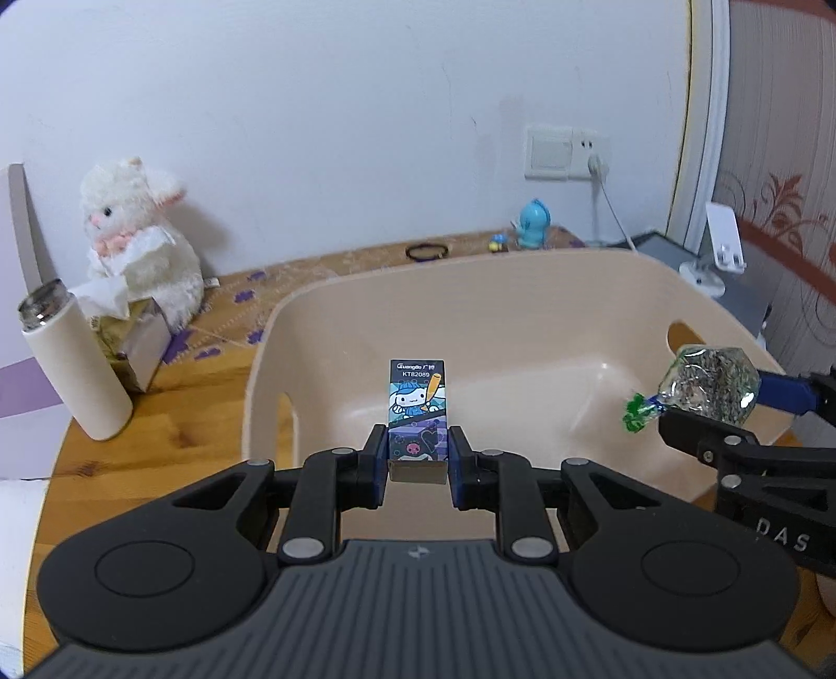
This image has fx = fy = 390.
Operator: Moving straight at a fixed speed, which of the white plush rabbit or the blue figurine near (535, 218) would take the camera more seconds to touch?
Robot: The blue figurine
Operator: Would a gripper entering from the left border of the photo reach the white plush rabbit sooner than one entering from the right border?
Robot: Yes
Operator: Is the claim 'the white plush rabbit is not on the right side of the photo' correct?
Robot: Yes
